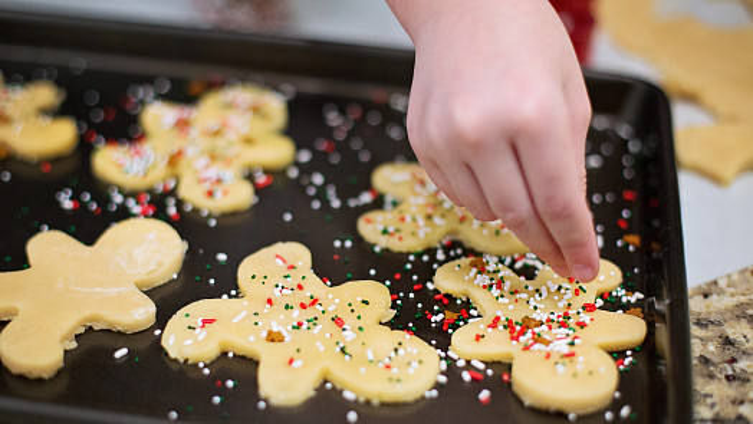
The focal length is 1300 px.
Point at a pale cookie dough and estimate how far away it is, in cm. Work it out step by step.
Position in the image: (306, 332)
Edges: (186, 306), (439, 367)
Apparent span = sqrt((439 - 186)^2 + (367 - 306)^2) = 260 px
Actual span: about 8.8 cm
Depth = focal length * actual span / apparent span = 1300 * 8.8 / 260 = 44.0 cm
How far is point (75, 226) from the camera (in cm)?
49.1
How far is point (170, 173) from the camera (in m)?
0.521
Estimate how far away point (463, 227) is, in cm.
48.8
